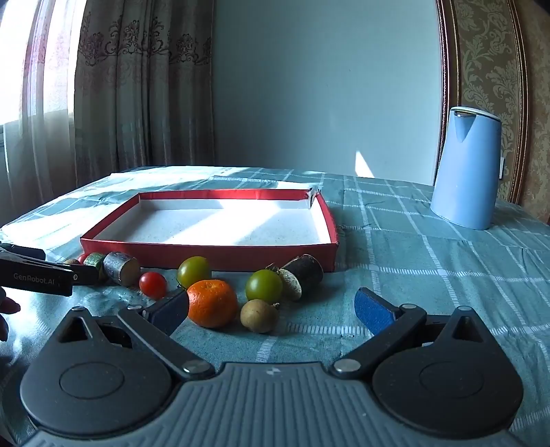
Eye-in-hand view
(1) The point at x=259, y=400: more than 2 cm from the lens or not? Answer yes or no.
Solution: yes
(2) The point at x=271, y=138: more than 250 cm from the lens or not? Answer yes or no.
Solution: no
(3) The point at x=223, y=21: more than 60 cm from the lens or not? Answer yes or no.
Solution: yes
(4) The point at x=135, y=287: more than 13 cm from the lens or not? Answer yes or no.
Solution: yes
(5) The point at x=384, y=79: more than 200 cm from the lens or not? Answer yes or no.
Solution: no
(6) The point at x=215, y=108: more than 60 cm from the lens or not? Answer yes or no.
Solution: yes
